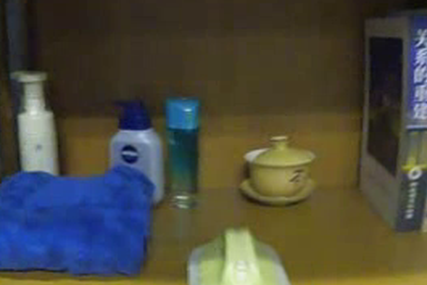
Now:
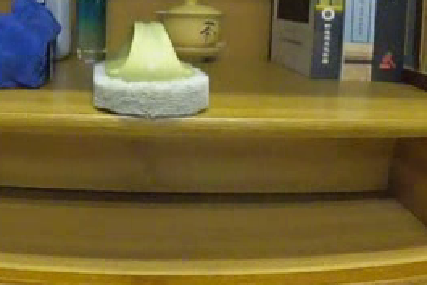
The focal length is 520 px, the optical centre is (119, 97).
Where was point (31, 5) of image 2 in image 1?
[126, 177]
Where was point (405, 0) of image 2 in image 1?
out of view
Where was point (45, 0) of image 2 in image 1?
[139, 158]
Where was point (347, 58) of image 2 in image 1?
out of view
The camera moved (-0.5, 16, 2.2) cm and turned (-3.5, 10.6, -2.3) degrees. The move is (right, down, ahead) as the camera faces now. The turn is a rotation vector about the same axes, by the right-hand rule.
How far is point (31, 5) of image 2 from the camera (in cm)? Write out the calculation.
In image 1: (126, 177)
Lens distortion: too large to triangulate
Estimated depth ≈ 49.9 cm
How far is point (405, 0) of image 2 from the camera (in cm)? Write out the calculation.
In image 1: out of view, so can't triangulate
Estimated depth ≈ 46.0 cm
